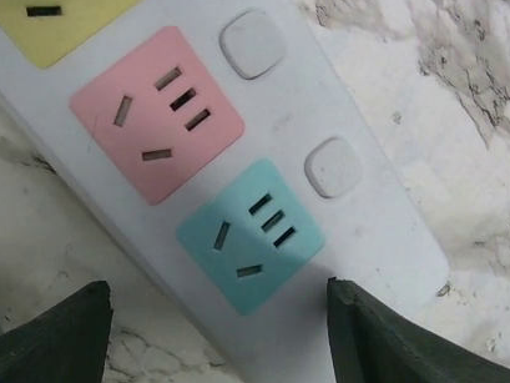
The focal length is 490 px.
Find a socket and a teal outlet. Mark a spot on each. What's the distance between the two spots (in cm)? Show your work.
Socket: at (156, 112), depth ≈ 12.4 cm
Teal outlet: at (251, 238), depth ≈ 13.8 cm
Offset in the image plane ≈ 4.0 cm
Depth offset = 13.8 - 12.4 = 1.4 cm
Straight-line distance = √(offset in the image plane² + depth offset²) = √(4.0² + 1.4²) = 4.2 cm
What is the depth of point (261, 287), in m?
0.141
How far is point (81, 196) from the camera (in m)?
0.123
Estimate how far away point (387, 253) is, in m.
0.155
